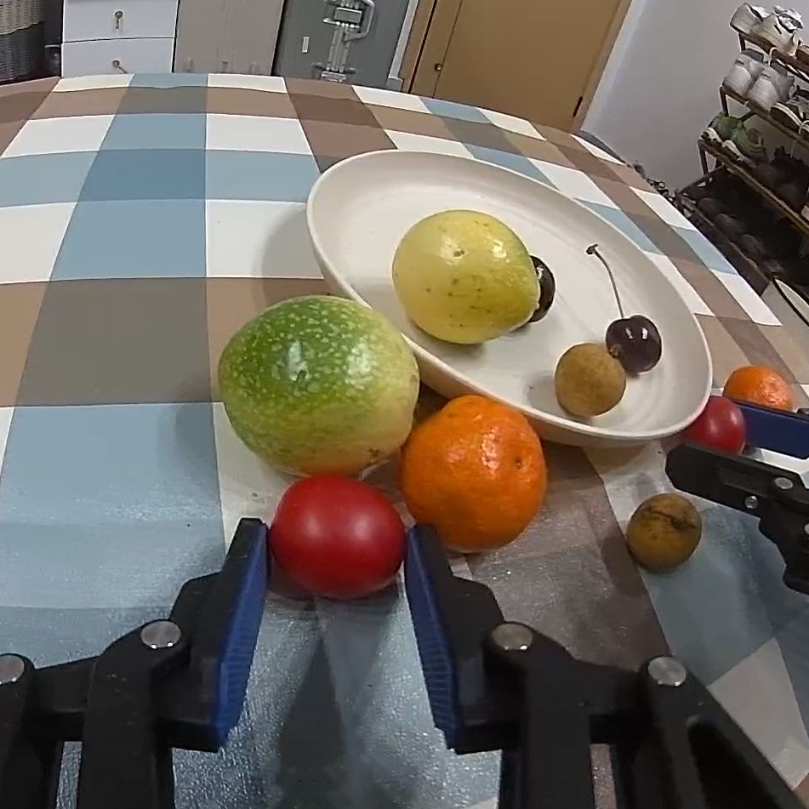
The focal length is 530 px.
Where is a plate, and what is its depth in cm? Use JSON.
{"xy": [361, 207], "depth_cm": 24.1}
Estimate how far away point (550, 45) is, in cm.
175.2
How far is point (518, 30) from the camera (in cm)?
169.5
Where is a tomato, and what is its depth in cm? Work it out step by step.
Location: (338, 537)
Edge pixels: (319, 595), (357, 481)
Apparent size = √((357 − 319)² + (595 − 481)²) = 120 px
Actual size ≈ 2.8 cm
Depth = focal length × actual size ÷ apparent size = 530 × 2.8 ÷ 120 = 12.4 cm
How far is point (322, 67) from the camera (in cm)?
132.6
